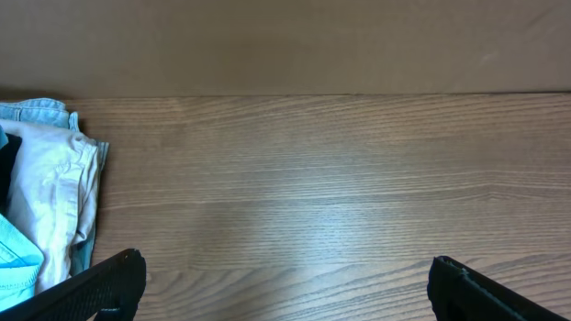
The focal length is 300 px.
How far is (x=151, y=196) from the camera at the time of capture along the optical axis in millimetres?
415

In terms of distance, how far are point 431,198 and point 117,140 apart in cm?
46.5

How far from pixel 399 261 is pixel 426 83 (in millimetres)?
264

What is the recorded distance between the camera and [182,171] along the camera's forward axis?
0.43 m

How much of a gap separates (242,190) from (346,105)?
208 millimetres

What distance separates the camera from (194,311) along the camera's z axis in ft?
1.23

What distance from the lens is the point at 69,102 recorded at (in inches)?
17.65

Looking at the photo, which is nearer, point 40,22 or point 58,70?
point 40,22

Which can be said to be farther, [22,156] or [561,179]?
[561,179]

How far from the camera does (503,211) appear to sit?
16.99 inches

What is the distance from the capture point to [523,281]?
0.40 m

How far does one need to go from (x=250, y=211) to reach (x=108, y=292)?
339 mm

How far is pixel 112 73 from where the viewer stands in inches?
15.03

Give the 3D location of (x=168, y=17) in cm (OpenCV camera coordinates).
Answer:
(-11.2, -13.7, 28.5)

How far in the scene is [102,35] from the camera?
1.004 ft

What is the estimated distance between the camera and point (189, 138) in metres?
0.44

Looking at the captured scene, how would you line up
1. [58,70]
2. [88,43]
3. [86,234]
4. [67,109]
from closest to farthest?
[88,43] → [86,234] → [58,70] → [67,109]

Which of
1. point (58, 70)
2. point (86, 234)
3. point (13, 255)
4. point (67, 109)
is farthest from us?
point (67, 109)

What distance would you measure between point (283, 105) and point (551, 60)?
0.37 meters

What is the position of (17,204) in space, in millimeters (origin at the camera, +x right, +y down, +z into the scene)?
(-283, 46, 315)

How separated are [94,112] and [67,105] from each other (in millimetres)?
41

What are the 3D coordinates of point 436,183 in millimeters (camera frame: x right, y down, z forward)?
(225, 35, 439)
